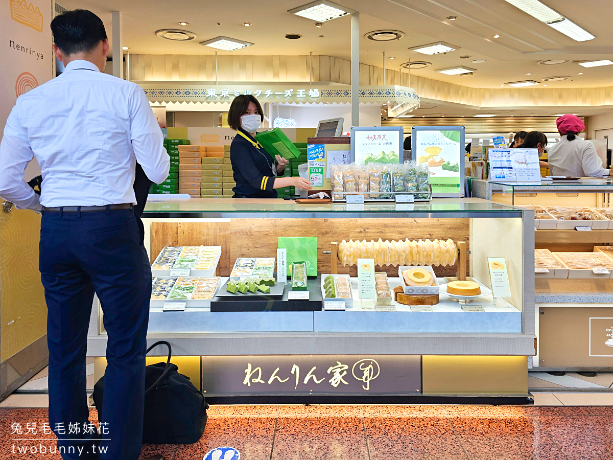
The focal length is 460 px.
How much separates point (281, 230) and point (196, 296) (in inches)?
27.8

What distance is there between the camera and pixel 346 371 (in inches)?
91.7

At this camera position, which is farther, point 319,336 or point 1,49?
point 1,49

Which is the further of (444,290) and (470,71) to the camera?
(470,71)

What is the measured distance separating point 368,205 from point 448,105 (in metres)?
11.5

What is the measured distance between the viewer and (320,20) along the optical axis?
7.26m

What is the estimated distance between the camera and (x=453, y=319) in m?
2.32

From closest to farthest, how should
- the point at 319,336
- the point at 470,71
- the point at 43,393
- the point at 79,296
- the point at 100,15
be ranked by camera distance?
the point at 79,296
the point at 319,336
the point at 43,393
the point at 100,15
the point at 470,71

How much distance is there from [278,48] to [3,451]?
841 cm

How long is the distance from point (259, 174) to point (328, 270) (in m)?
0.82

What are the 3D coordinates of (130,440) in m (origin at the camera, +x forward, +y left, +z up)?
(1.82, 0.69, -0.83)

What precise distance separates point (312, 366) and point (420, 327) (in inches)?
22.7

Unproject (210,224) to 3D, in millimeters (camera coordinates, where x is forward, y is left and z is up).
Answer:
(2863, 596, 33)

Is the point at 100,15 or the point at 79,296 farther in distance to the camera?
the point at 100,15

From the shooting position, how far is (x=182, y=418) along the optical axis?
2090mm

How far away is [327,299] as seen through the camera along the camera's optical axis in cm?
237

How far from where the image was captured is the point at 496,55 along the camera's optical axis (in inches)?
361

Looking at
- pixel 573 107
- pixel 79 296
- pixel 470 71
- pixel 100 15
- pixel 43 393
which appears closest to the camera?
pixel 79 296

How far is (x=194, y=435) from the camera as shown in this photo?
2.10m

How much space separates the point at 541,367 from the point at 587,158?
9.72ft

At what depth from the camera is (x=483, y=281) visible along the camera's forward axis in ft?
9.04

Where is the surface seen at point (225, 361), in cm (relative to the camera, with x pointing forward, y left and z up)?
(233, 41, -66)

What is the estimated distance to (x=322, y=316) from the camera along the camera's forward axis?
2.32m
